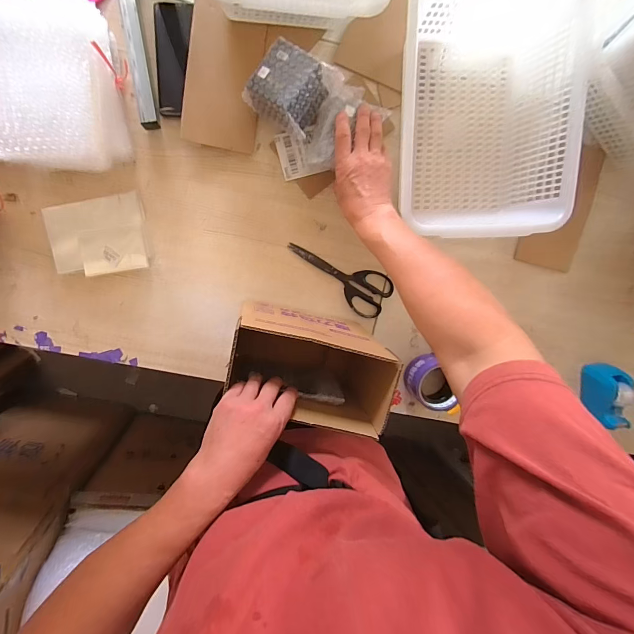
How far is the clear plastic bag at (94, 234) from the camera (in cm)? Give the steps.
Edges: (49, 246), (144, 228)
Physical size across the line of sight ≈ 16.0 cm
Apparent size = √((144 - 49)² + (246 - 228)²) = 97 px
Focal length ≈ 340 px
Distance = focal length × physical size / apparent size = 340 × 16.0 / 97 = 56.1 cm
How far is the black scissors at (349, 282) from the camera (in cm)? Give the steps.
Edges: (292, 242), (371, 318)
Physical size across the line of sight ≈ 19.4 cm
Apparent size = √((371 - 292)² + (318 - 242)²) = 110 px
Distance = focal length × physical size / apparent size = 340 × 19.4 / 110 = 60.0 cm
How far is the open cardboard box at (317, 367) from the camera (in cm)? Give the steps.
Edges: (231, 350), (396, 388)
Physical size across the line of sight ≈ 25.7 cm
Apparent size = √((396 - 231)² + (388 - 350)²) = 169 px
Distance = focal length × physical size / apparent size = 340 × 25.7 / 169 = 51.7 cm
